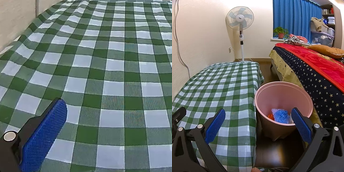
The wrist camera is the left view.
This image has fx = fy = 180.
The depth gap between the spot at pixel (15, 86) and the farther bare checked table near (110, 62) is 0.051 m.
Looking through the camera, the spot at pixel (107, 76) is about 0.305 m away.
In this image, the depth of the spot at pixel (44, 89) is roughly 0.286 m.
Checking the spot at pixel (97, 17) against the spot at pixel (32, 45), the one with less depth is the spot at pixel (32, 45).
